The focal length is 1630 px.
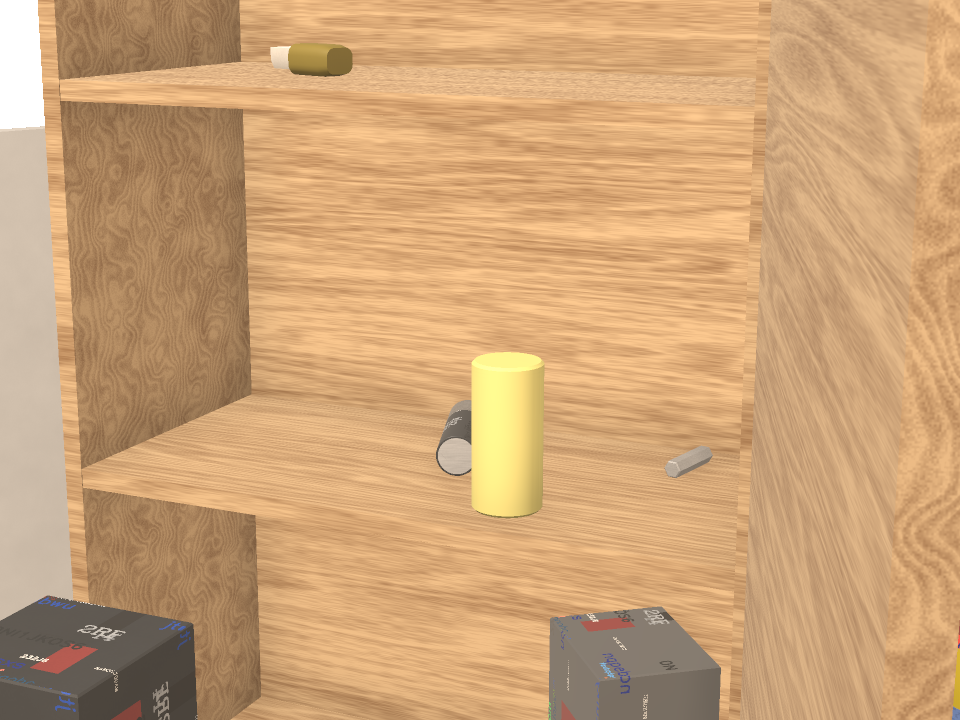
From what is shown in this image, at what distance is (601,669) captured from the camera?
78.7 cm

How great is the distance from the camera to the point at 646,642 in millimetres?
819

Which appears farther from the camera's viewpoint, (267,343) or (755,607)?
(267,343)

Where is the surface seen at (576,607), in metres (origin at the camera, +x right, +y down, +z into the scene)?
(0.054, 0.139, 0.917)

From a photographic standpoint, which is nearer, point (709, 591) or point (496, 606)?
point (709, 591)

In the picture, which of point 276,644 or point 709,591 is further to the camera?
point 276,644

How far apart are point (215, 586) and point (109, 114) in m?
0.293

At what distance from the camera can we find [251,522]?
3.250 ft

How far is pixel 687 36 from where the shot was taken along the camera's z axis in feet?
2.692

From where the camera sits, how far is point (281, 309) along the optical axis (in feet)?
3.132

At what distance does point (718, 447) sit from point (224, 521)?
0.298 meters

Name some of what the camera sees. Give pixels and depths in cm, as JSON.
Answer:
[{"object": "battery", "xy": [456, 441], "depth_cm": 81.7}]

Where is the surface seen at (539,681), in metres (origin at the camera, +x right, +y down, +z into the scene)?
(0.034, 0.185, 0.937)

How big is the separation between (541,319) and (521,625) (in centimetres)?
18.0

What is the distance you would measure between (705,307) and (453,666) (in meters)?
0.270

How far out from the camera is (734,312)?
84.2 cm

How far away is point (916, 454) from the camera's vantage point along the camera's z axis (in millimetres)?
316

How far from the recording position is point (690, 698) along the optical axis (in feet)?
2.596
